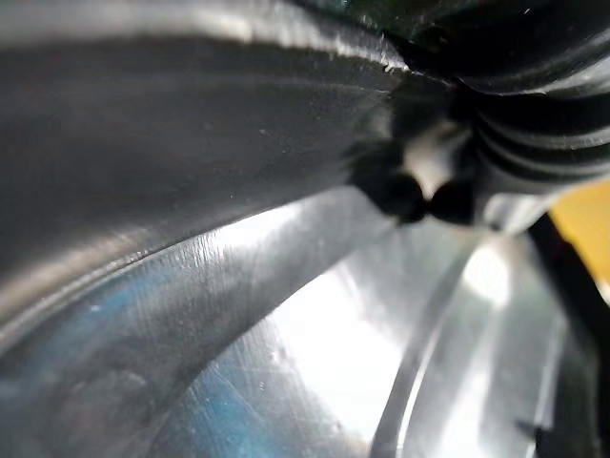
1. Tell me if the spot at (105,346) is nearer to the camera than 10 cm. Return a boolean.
True
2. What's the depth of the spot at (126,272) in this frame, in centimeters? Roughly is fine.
7
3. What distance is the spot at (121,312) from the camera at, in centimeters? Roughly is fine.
7
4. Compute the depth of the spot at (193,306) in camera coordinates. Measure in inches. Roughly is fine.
3
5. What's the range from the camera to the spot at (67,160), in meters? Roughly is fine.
0.09
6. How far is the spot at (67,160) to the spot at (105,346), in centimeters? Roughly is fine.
6
